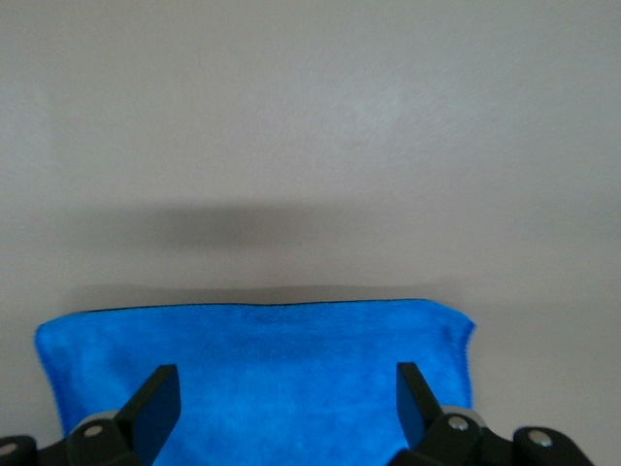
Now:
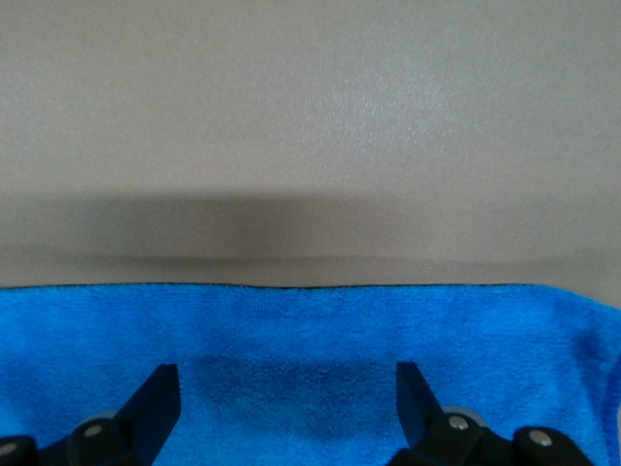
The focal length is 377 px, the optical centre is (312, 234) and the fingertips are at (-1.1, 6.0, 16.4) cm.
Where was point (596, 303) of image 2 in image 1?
[452, 310]
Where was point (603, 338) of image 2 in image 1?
[453, 329]
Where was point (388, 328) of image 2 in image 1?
[331, 327]
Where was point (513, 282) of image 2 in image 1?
[405, 297]
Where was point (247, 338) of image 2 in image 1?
[251, 335]
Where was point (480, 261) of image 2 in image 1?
[384, 286]
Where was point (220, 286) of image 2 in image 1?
[234, 305]
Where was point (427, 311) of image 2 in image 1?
[353, 316]
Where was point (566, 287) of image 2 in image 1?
[436, 300]
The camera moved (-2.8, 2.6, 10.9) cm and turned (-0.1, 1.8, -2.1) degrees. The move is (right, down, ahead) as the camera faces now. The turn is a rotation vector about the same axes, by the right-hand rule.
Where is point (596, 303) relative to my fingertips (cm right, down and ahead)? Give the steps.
In image 1: (452, 310)
Lens distortion: small
With the camera's turn undone = (452, 310) rotated by (0.1, -1.8, 2.1) degrees = (436, 313)
Disparity in x = 436 - 596 = -160 px
Pixels from centre = 436 - 312 = 124 px
Depth = (focal length × move right - pixels from centre × move ahead) / disparity = (377 × (-2.8) - 124 × 10.9) / (-160) = (-1055.6 - 1351.6) / (-160) = -2407.2 / (-160) = 15.0 cm
Right of the camera = (x - centre x) × depth / focal length = (596 - 312) × 15.0 / 377 = 11.3 cm
Down from the camera = (y - centre y) × depth / focal length = (303 - 234) × 15.0 / 377 = 2.7 cm
Offset = (right, down, depth) - fingertips = (11.3, 2.7, 15.0) - (-1.1, 6.0, 16.4) = (12.4, -3.3, -1.4) cm
Is that point where the fingertips would close? no
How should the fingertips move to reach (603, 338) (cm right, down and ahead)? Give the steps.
In image 1: (453, 329)
Lens distortion: small
With the camera's turn undone = (453, 329) rotated by (0.1, -1.8, 2.1) degrees = (436, 332)
Disparity in x = 436 - 603 = -167 px
Pixels from centre = 436 - 312 = 124 px
Depth = (focal length × move right - pixels from centre × move ahead) / disparity = (377 × (-2.8) - 124 × 10.9) / (-167) = (-1055.6 - 1351.6) / (-167) = -2407.2 / (-167) = 14.4 cm
Right of the camera = (x - centre x) × depth / focal length = (603 - 312) × 14.4 / 377 = 11.1 cm
Down from the camera = (y - centre y) × depth / focal length = (338 - 234) × 14.4 / 377 = 4.0 cm
Offset = (right, down, depth) - fingertips = (11.1, 4.0, 14.4) - (-1.1, 6.0, 16.4) = (12.2, -2.0, -2.0) cm
Is that point where the fingertips would close? no
